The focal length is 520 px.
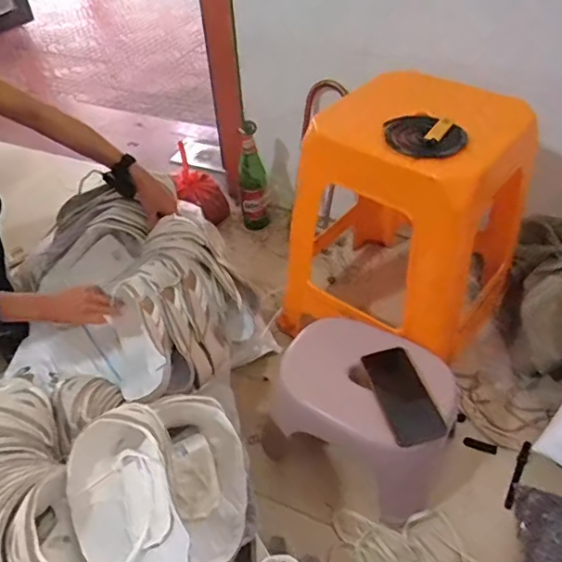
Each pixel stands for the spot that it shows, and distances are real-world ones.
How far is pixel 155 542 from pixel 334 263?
0.837m

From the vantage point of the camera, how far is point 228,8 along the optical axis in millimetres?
1151

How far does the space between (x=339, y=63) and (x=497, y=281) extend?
2.007ft

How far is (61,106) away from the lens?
2.234 metres

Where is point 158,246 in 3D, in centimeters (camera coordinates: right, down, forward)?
(-23.7, -6.7, 100.0)

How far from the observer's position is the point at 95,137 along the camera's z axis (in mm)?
1004

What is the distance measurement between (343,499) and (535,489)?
0.326 meters

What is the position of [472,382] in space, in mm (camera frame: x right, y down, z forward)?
(382, 203, 1036)

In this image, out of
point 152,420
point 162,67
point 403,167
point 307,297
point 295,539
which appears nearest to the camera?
point 152,420

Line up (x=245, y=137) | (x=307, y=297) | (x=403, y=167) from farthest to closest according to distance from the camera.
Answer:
(x=245, y=137) > (x=307, y=297) > (x=403, y=167)

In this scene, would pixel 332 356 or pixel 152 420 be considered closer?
pixel 152 420

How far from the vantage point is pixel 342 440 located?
0.779 metres

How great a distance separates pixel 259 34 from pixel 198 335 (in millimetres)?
708

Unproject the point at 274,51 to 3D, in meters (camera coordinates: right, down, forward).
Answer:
(-0.016, -0.534, 1.209)

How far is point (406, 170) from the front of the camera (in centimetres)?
73.4

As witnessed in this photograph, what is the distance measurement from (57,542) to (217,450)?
0.786ft

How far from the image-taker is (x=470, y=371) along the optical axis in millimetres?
1049

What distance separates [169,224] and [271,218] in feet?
1.535

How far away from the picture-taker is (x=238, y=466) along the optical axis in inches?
29.27

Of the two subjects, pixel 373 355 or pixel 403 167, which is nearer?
pixel 403 167

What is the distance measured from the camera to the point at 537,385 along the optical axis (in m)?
1.043

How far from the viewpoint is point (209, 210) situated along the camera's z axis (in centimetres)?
139.0

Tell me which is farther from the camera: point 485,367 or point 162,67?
point 162,67
